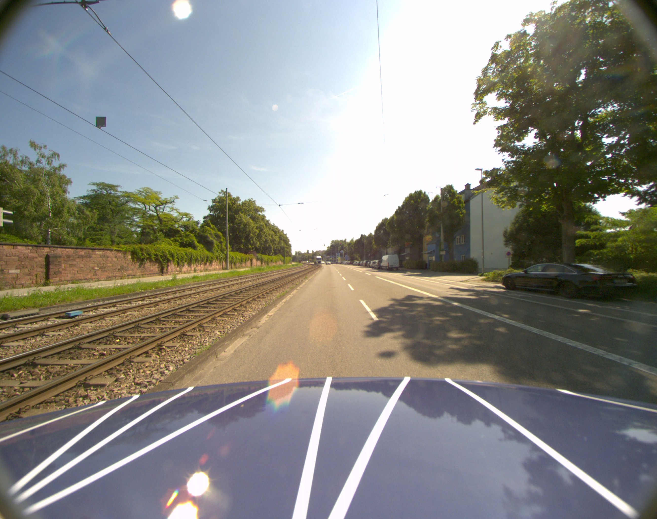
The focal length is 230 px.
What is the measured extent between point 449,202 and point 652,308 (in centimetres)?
2225

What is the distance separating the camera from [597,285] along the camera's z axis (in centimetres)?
862

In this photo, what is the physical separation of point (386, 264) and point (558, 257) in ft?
80.1

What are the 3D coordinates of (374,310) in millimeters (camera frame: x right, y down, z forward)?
(1466, 1582, 7567)

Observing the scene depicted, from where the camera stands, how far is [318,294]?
1135cm

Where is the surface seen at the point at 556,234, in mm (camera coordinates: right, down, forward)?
(16142, -1994, 16429)

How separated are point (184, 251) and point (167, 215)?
65.3 ft

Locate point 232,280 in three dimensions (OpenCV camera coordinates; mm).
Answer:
(-8402, 1570, 19824)

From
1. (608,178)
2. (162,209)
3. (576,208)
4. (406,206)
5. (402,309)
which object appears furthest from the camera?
(162,209)

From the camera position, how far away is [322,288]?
13.7 meters

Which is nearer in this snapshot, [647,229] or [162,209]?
[647,229]

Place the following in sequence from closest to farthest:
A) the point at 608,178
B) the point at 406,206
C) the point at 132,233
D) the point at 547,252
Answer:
the point at 608,178 → the point at 547,252 → the point at 406,206 → the point at 132,233

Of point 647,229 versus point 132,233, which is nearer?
point 647,229

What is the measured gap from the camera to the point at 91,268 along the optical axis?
45.9ft

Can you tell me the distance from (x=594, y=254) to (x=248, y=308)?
20.7m

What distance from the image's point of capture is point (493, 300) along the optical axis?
9237 millimetres

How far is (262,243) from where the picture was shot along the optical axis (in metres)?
60.5

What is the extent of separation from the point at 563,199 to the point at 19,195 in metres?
45.0

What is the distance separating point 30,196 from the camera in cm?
2242

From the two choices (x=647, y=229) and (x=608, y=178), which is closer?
(x=608, y=178)

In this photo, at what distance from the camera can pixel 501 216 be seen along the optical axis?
29112mm

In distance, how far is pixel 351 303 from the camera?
29.1 ft

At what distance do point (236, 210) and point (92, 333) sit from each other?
156 ft
